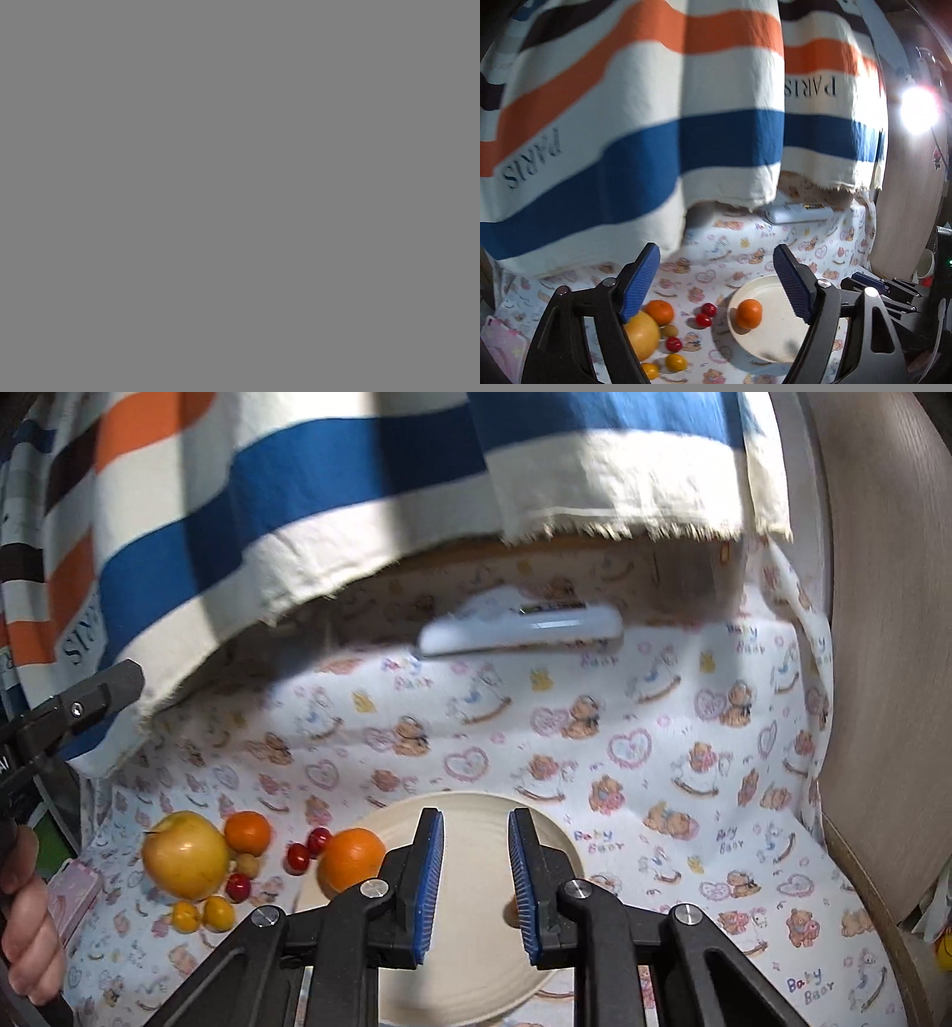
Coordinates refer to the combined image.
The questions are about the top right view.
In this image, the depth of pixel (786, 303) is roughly 27.2 cm.
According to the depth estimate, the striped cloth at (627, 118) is 11.3 cm from the camera.
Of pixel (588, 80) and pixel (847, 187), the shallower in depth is pixel (588, 80).
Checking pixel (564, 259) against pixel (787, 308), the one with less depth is pixel (564, 259).
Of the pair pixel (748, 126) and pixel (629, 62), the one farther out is pixel (748, 126).
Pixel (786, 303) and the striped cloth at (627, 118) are 35.5 cm apart.
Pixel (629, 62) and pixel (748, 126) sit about 13.1 cm from each other.
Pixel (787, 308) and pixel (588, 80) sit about 43.2 cm from each other.
